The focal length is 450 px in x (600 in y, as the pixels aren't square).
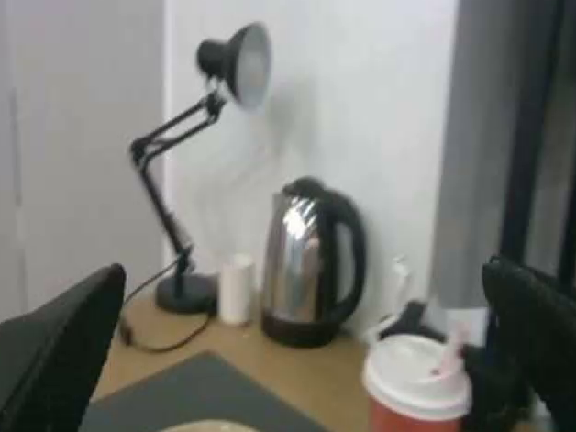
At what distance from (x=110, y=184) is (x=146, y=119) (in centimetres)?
21.1

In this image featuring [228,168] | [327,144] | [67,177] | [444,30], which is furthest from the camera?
[67,177]

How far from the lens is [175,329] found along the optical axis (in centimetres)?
90.8

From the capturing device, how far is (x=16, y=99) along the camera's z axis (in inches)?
44.13

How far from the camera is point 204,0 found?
1.020 meters

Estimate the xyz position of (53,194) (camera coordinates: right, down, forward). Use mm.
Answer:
(-650, -44, 1198)

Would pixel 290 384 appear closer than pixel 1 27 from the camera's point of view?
Yes

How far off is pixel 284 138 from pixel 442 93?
31.9 centimetres

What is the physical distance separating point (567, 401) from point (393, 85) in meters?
0.742

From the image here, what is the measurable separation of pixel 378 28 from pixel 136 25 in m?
0.678

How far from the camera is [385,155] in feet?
2.683

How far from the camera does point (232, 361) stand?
0.819 metres

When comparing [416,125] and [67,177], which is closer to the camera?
[416,125]

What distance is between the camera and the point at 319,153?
88.6 cm

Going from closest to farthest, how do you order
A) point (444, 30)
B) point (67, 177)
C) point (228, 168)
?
1. point (444, 30)
2. point (228, 168)
3. point (67, 177)

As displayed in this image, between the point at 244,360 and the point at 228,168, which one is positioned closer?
the point at 244,360

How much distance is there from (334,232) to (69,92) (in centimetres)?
81.7

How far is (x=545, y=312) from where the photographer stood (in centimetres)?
10.0

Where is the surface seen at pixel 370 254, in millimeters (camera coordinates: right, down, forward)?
(154, 55, 849)

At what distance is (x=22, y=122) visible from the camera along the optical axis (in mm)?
1135

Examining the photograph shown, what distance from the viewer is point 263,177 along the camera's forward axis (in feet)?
3.155

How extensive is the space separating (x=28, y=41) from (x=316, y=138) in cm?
80.1

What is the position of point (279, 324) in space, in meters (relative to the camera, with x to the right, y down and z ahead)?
(-0.018, 0.159, 0.866)
